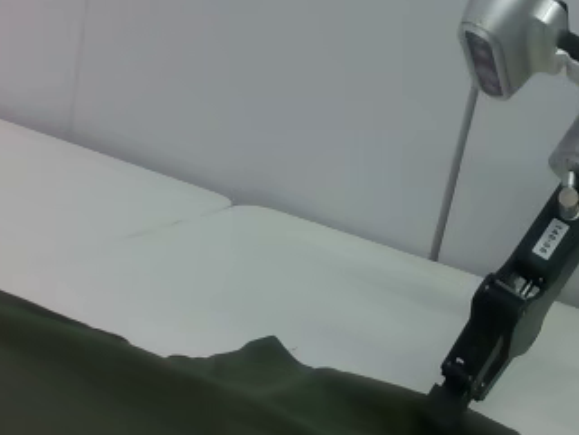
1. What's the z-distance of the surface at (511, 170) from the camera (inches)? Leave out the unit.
33.5
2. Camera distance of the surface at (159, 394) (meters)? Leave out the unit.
0.550
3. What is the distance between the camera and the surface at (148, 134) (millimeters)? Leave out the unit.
977
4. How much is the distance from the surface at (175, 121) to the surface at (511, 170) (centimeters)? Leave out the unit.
29.8
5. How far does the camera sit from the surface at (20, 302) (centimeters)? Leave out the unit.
63.3
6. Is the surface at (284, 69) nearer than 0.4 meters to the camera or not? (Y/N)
N
